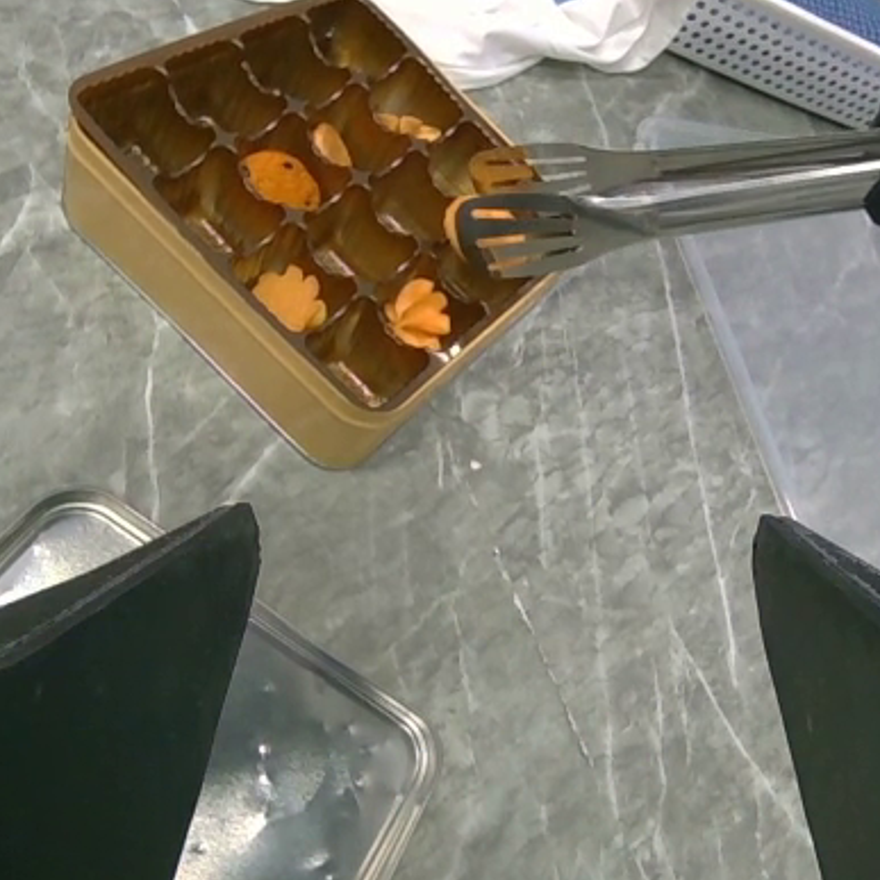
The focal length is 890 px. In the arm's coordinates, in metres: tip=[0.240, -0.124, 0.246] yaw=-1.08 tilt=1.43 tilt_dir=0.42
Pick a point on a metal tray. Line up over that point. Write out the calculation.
Metal tray: at (321, 771)
Where the gripper would land: (230, 755)
Offset right in the picture: about 0.035 m
Offset up in the picture: about -0.003 m
Picture right, in the arm's axes = (cos(yaw), sin(yaw)) = (cos(-1.08), sin(-1.08)) = (0.471, -0.882)
Picture up, in the arm's axes = (-sin(yaw), cos(yaw)) = (0.882, 0.471)
Move = offset right * picture right + offset up * picture up = 0.035 * (0.471, -0.882) + (-0.003) * (0.882, 0.471) = (0.014, -0.032) m
Target = tip + move = (0.240, -0.124) + (0.014, -0.032) = (0.254, -0.156) m
Distance to move = sqrt(0.014^2 + (-0.032)^2) = 0.035 m
Lined up before the move (within 0.02 m)? 0.035 >= 0.02, so no
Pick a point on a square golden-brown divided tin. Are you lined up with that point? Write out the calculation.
Square golden-brown divided tin: at (173, 123)
Where the gripper would land: (230, 755)
Offset right in the picture: about -0.081 m
Offset up in the picture: about 0.242 m
Picture right, in the arm's axes = (cos(yaw), sin(yaw)) = (cos(-1.08), sin(-1.08)) = (0.471, -0.882)
Picture up, in the arm's axes = (-sin(yaw), cos(yaw)) = (0.882, 0.471)
Move = offset right * picture right + offset up * picture up = -0.081 * (0.471, -0.882) + 0.242 * (0.882, 0.471) = (0.175, 0.185) m
Target = tip + move = (0.240, -0.124) + (0.175, 0.185) = (0.415, 0.061) m
Distance to move = sqrt(0.175^2 + 0.185^2) = 0.255 m
Lined up (within 0.02 m)? 0.255 >= 0.02, so no
